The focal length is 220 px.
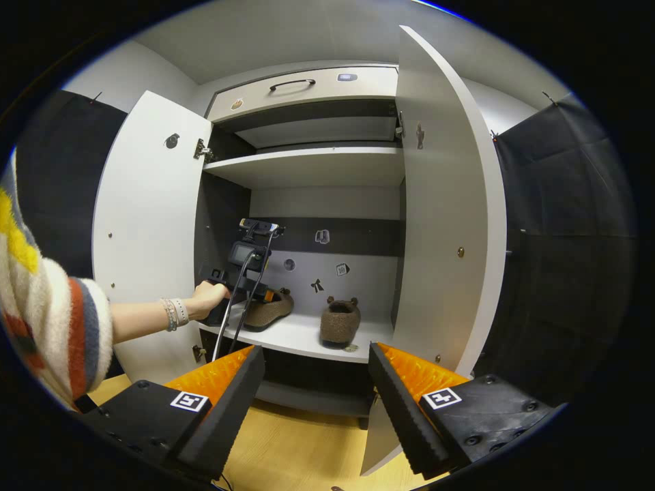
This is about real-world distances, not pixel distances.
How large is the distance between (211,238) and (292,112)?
43.7cm

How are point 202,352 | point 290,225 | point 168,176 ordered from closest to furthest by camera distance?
point 168,176
point 202,352
point 290,225

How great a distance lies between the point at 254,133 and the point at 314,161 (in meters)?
0.30

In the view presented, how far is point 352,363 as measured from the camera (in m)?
0.60

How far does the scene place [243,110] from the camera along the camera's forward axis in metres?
0.42

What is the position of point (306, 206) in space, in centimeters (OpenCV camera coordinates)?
(-6.8, -14.6, 71.0)

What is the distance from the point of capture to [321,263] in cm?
69.7

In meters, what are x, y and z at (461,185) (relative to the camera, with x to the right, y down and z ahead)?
(0.106, -0.054, 0.142)

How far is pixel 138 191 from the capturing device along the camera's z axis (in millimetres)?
278

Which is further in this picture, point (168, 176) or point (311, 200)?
point (311, 200)

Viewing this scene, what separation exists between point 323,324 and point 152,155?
0.55 metres

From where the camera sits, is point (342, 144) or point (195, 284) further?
point (342, 144)

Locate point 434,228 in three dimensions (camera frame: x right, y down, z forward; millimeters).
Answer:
(118, -22, 218)

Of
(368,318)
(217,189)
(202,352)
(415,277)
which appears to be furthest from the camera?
(368,318)

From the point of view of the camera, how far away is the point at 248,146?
64.5 cm

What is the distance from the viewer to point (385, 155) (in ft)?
1.29

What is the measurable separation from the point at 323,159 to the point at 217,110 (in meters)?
0.36

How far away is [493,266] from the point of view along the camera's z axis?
107 mm

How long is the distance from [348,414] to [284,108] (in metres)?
0.84

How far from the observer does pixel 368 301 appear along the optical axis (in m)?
0.67

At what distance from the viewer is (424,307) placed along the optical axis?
8.89 inches

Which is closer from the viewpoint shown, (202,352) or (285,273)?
(202,352)

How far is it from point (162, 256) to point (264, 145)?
0.55 metres
